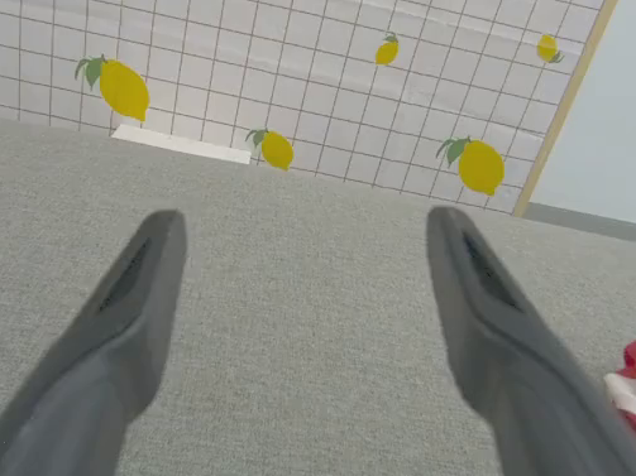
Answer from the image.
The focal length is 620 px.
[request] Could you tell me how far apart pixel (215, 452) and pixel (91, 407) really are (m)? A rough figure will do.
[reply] about 0.19 meters
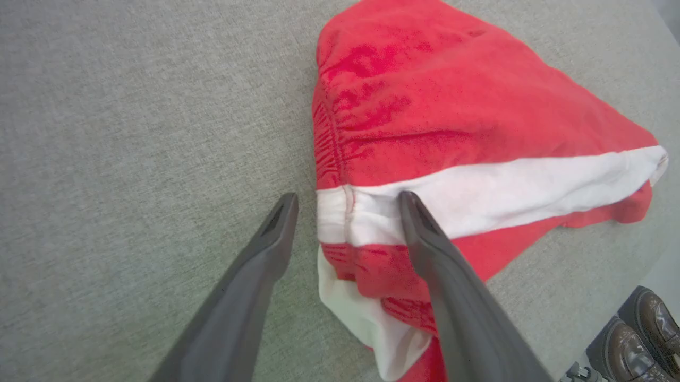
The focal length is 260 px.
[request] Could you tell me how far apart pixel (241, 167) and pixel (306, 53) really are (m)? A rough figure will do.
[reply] about 0.08 meters
